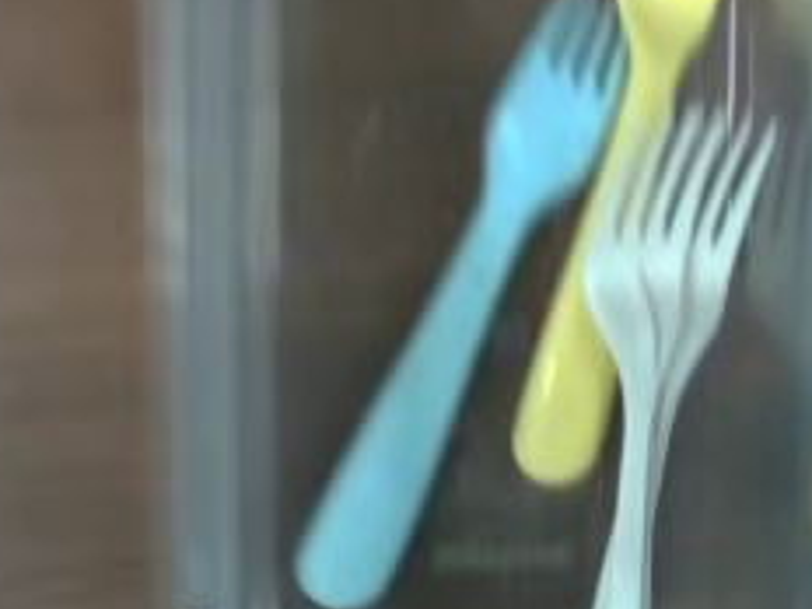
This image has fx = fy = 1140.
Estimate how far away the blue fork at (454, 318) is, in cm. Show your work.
Actual size ≈ 15.8 cm
Edges: (318, 599), (607, 4)
Apparent size = √((607 − 318)² + (599 − 4)²) = 661 px
Distance from the camera = focal length × actual size / apparent size = 1140 × 15.8 / 661 = 27.2 cm
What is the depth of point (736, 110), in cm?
28.1
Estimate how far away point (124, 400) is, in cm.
26.1
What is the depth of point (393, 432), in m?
0.272
